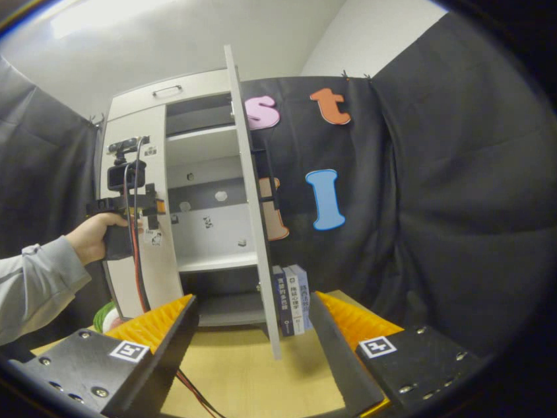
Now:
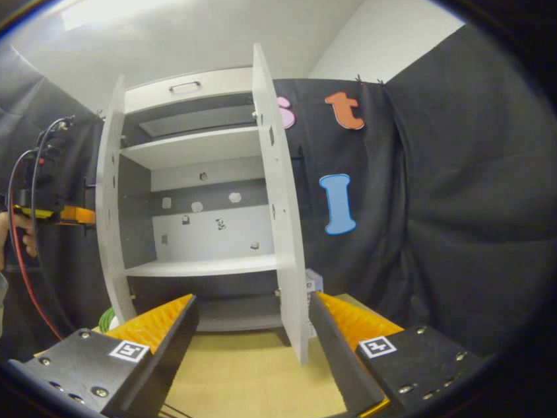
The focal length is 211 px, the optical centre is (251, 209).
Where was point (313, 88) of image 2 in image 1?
[299, 85]
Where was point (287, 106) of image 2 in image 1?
[271, 105]
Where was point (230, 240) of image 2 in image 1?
[218, 237]
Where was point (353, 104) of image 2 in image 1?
[338, 99]
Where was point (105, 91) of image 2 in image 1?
[97, 98]
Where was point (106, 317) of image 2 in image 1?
[100, 315]
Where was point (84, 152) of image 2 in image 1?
[79, 158]
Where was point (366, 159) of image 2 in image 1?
[354, 153]
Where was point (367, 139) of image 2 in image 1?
[354, 133]
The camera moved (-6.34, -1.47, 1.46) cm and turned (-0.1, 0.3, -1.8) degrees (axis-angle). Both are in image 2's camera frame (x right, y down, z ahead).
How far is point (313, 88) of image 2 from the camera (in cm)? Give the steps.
In image 1: (299, 85)
Lens distortion: too large to triangulate
Estimated depth ≈ 96.4 cm
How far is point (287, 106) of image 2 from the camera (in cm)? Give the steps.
In image 1: (271, 105)
Lens distortion: too large to triangulate
Estimated depth ≈ 96.1 cm
